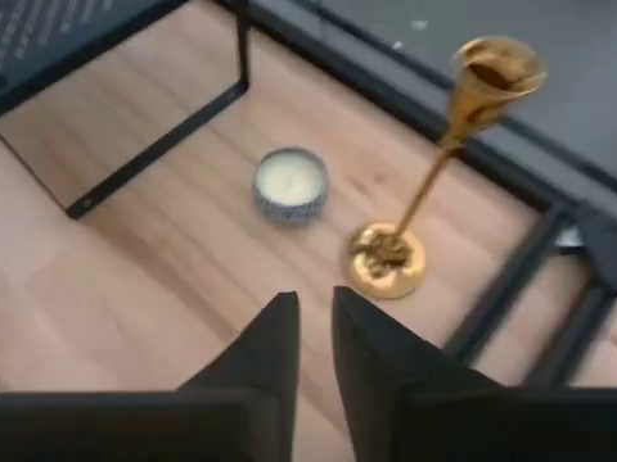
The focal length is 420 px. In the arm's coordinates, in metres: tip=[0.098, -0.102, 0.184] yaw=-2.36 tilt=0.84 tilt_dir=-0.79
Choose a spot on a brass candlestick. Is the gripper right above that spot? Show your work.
Brass candlestick: pixel (503, 75)
Where the gripper would land: (292, 396)
Error right in the picture ~ 0.083 m
Error up in the picture ~ 0.104 m
Picture right, in the arm's axes = (cos(yaw), sin(yaw)) = (cos(-2.36), sin(-2.36)) = (-0.710, -0.704)
Picture up, in the arm's axes = (-sin(yaw), cos(yaw)) = (0.704, -0.710)
Move = error right * picture right + error up * picture up = 0.083 * (-0.710, -0.704) + 0.104 * (0.704, -0.710) = (0.014, -0.132) m
Target = tip + move = (0.098, -0.102) + (0.014, -0.132) = (0.112, -0.234) m
Length of the move = sqrt(0.014**2 + (-0.132)**2) = 0.133 m
Lined up (within 0.02 m)? 0.133 >= 0.02, so no
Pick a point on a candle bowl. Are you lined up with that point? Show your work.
Candle bowl: pixel (291, 188)
Where the gripper would land: (292, 396)
Error right in the picture ~ 0.000 m
Error up in the picture ~ 0.155 m
Picture right, in the arm's axes = (cos(yaw), sin(yaw)) = (cos(-2.36), sin(-2.36)) = (-0.710, -0.704)
Picture up, in the arm's axes = (-sin(yaw), cos(yaw)) = (0.704, -0.710)
Move = error right * picture right + error up * picture up = 0.000 * (-0.710, -0.704) + 0.155 * (0.704, -0.710) = (0.109, -0.110) m
Target = tip + move = (0.098, -0.102) + (0.109, -0.110) = (0.207, -0.212) m
Length of the move = sqrt(0.109**2 + (-0.110)**2) = 0.155 m
Lined up (within 0.02 m)? 0.155 >= 0.02, so no
